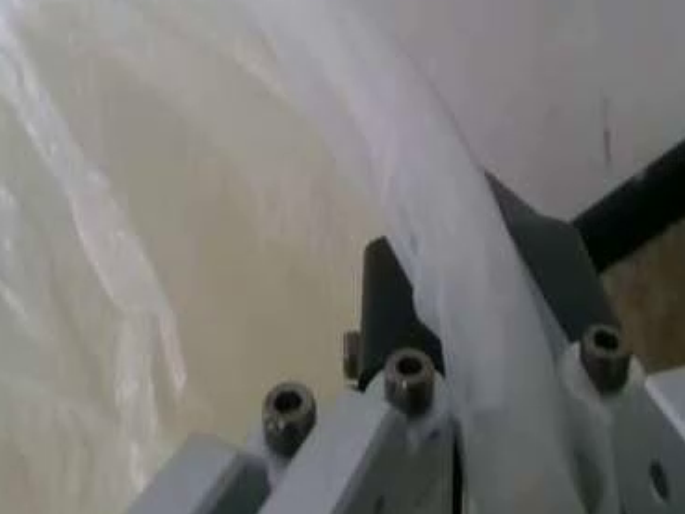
- Is the gap between the camera and point (25, 41) smaller than 300 mm? (yes/no)
- Yes.
- How far away does point (455, 99) sit from the point where this was shot? Give it in millimeters.
- 401 mm, roughly.
- Checking: how far is point (529, 171) from my camera right now? Give it in millimeters.
- Around 435 mm.
